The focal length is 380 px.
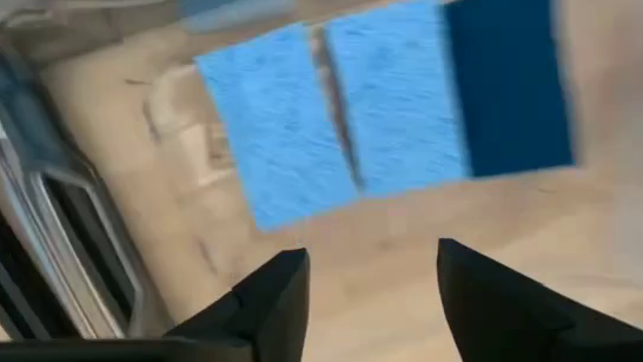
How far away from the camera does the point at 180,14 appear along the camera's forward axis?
0.21 m

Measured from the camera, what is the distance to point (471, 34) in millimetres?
206

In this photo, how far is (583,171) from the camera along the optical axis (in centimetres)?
26.3

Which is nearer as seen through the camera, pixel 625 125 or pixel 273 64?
pixel 273 64

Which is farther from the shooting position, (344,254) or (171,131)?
(344,254)

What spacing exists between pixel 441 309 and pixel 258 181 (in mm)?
166

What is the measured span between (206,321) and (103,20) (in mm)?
195

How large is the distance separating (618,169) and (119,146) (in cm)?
33.0

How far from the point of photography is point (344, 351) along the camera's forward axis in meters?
0.27

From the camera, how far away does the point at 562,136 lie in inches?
7.89

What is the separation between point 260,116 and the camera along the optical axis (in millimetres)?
207

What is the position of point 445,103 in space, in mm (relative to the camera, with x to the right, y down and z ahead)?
(69, -43, 208)

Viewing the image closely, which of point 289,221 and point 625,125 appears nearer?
point 289,221

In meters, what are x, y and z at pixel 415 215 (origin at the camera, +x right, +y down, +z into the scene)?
(0.063, 0.023, 0.253)

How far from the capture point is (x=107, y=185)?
22.4cm

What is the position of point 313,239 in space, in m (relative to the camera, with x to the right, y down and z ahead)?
(-0.005, 0.038, 0.249)

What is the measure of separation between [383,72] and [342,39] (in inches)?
1.10

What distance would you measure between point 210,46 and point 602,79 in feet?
0.82

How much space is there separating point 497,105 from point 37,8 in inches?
9.29

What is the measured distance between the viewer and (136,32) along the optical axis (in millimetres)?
206

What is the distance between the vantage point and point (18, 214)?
20.4cm
